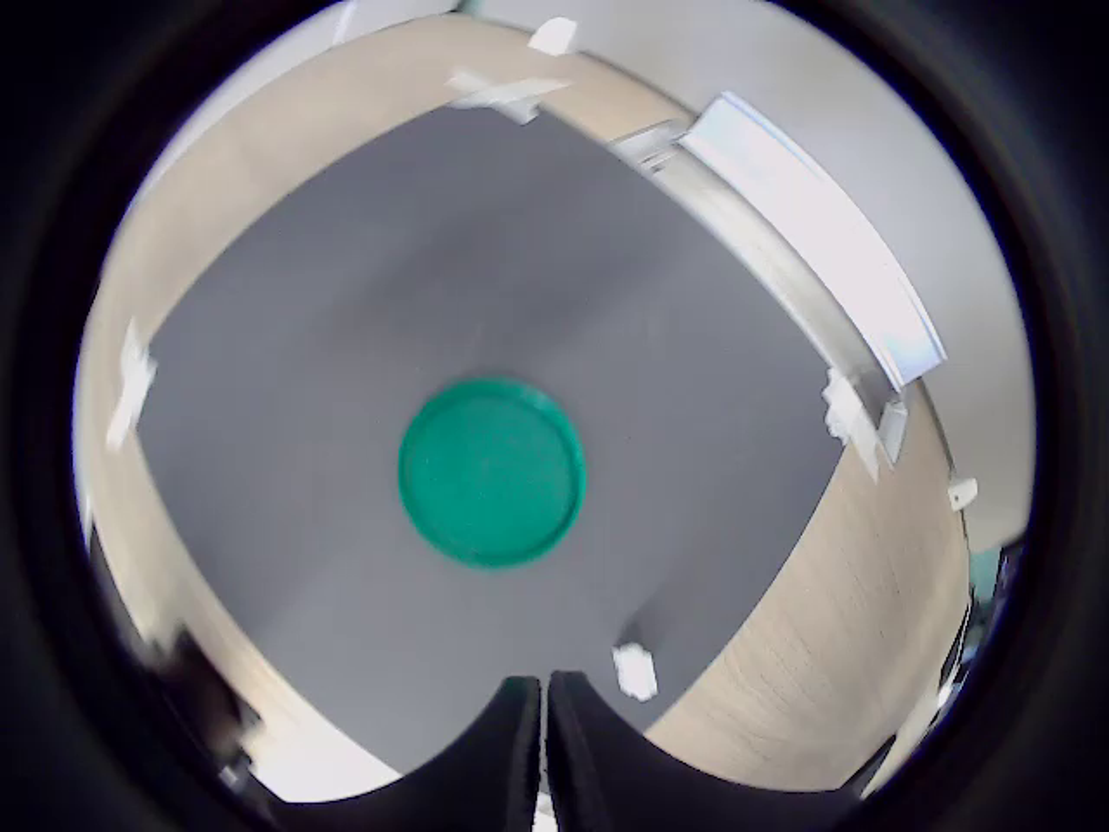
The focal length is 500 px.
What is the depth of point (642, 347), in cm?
25.8
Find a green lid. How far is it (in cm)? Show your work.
Location: (491, 451)
Endpoints: (492, 378), (492, 567)
Span in pixels = 567 − 378 = 189 px
Physical span ≈ 8.6 cm
Distance from the camera = focal length × physical span ÷ span in pixels = 500 × 8.6 ÷ 189 = 22.8 cm
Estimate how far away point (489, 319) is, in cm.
23.9
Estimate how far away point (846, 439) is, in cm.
29.1
